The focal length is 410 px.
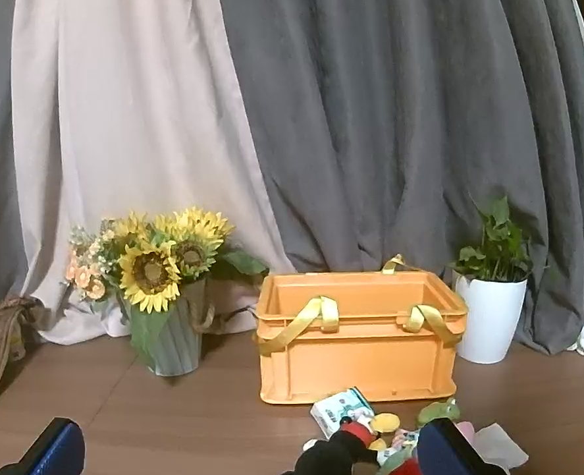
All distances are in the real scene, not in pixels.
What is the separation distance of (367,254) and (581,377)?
18.78 inches

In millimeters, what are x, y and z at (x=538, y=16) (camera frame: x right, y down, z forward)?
(433, -405, 534)

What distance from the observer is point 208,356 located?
700 mm

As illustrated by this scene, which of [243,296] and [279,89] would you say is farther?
[243,296]

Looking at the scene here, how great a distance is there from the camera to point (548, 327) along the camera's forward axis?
0.654 meters

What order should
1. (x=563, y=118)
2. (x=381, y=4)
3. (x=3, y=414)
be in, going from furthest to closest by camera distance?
1. (x=381, y=4)
2. (x=563, y=118)
3. (x=3, y=414)

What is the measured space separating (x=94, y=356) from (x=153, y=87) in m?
0.526

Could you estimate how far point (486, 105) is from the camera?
0.647m

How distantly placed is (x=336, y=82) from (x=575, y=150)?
44.2cm

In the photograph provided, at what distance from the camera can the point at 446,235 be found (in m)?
0.751

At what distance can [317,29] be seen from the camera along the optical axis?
65.4 cm

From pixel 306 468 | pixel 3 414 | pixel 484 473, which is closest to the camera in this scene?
pixel 484 473

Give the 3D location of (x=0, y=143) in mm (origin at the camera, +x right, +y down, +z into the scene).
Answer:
(-605, -231, 684)

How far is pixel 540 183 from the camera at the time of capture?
0.640 metres

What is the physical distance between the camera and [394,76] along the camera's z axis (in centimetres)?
69.1

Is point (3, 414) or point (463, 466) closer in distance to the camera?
point (463, 466)

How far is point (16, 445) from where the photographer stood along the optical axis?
0.423m

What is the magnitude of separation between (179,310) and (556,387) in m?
0.631

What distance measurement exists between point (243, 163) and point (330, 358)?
406 mm

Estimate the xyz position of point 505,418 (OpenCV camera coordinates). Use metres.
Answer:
(0.312, 0.239, 0.477)

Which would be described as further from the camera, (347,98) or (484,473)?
(347,98)

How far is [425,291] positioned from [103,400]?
1.848 feet

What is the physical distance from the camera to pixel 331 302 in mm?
506
